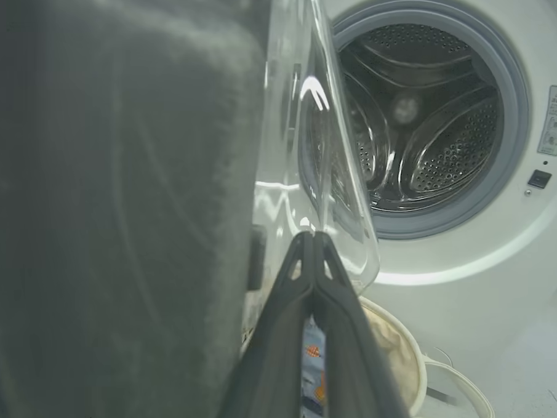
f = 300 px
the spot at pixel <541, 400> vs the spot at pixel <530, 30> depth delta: 11.8 inches
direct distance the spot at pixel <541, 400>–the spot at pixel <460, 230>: 21.1 inches
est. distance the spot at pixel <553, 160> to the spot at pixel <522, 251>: 5.1 inches
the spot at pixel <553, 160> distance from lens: 13.1 inches
